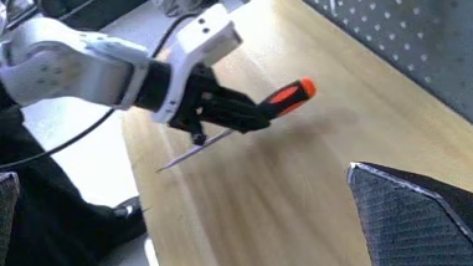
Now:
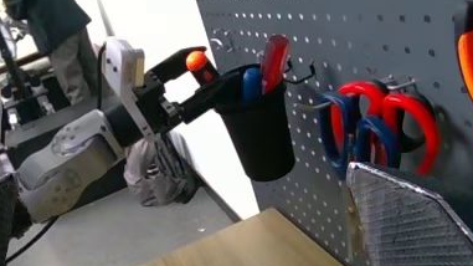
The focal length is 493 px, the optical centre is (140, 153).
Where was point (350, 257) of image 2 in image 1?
[356, 24]
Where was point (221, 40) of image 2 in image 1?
out of view
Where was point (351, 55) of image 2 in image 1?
out of view
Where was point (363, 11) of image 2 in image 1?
out of view
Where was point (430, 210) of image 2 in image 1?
on the gripper
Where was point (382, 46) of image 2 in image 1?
out of view
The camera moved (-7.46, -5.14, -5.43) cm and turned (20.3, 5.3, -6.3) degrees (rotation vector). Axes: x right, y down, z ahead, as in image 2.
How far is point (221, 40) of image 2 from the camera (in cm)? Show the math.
Same point in image 1: out of view, so can't triangulate
Depth ≈ 72.7 cm
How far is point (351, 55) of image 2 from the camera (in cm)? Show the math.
Same point in image 1: out of view, so can't triangulate
Depth ≈ 43.0 cm
